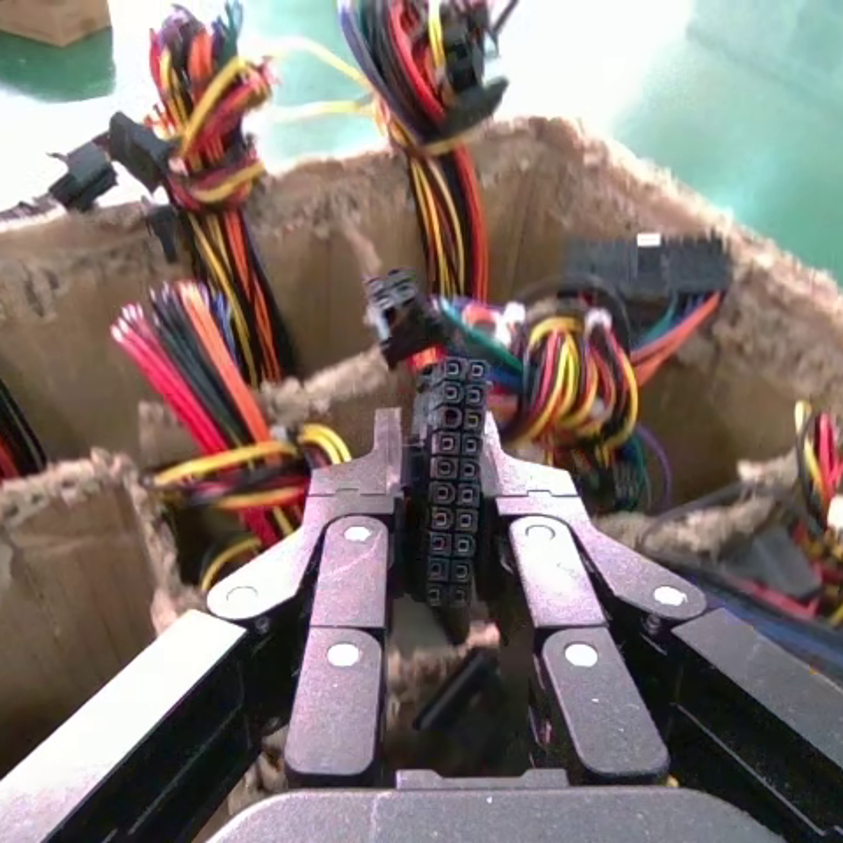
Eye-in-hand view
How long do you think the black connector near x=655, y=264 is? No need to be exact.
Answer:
2 inches
